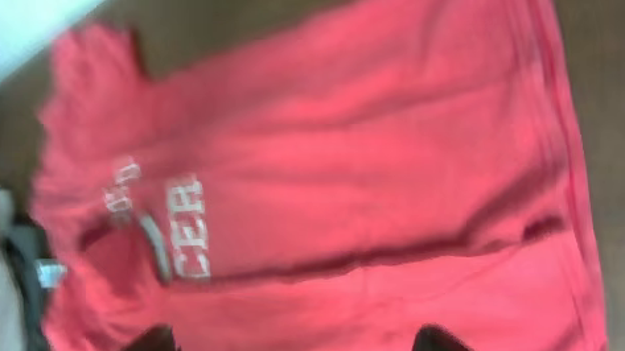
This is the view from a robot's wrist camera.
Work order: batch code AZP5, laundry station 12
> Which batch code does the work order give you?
AZP5
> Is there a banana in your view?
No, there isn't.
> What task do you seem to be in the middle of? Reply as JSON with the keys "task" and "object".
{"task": "folding or spreading out", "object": "garment"}
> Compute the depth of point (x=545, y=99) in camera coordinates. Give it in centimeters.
about 32.5 cm
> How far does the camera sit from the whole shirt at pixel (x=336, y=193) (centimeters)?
about 40.3 cm
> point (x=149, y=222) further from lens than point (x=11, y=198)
no
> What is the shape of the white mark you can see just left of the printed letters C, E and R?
A curved strip
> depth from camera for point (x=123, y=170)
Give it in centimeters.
about 54.8 cm
